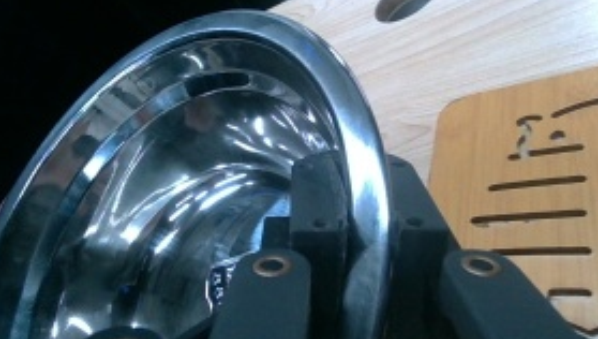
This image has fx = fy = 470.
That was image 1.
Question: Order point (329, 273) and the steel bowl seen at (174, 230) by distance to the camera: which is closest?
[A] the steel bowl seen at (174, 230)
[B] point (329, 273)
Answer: B

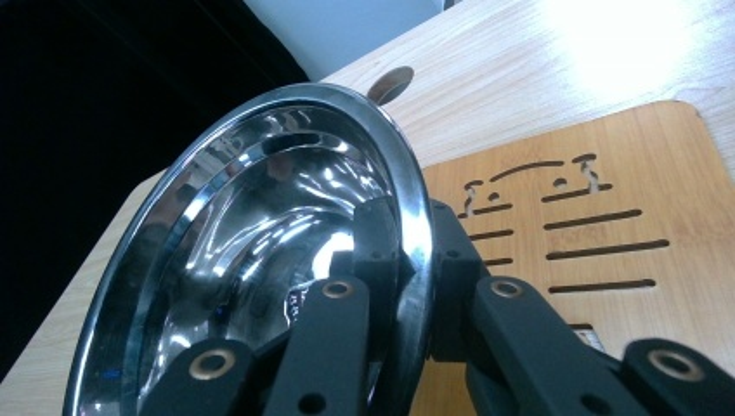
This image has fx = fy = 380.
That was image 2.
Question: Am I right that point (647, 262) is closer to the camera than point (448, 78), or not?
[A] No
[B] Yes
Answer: B

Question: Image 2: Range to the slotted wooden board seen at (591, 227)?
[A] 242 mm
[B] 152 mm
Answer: B

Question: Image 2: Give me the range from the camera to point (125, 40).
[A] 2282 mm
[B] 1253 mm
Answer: B

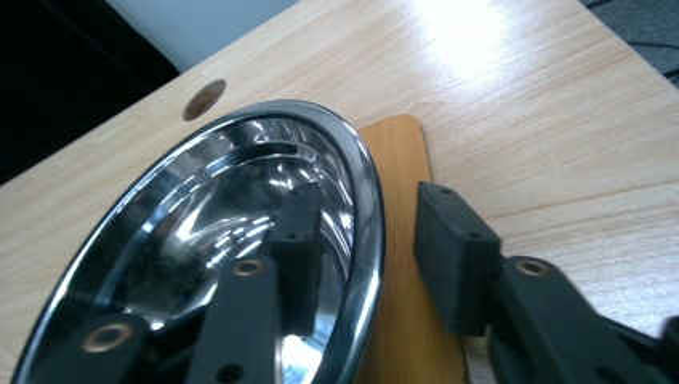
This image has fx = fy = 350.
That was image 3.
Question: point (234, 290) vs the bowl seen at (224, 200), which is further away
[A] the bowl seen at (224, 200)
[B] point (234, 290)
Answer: A

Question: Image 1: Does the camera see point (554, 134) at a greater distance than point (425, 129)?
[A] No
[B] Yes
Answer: A

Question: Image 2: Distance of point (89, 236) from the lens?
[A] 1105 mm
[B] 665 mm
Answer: A

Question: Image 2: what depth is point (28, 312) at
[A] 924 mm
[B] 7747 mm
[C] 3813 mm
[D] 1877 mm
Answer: A

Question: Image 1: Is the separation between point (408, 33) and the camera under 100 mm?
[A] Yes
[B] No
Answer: B

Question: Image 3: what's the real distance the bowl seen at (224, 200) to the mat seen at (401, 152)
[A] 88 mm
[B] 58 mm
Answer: A

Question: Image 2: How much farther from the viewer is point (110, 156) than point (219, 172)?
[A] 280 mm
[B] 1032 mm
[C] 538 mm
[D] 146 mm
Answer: B

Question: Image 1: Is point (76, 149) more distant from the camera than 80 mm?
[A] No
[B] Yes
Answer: B

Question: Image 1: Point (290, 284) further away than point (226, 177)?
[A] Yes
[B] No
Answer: B

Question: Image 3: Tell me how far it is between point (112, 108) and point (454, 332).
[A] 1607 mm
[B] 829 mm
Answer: A

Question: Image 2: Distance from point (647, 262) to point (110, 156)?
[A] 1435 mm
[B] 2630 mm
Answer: A

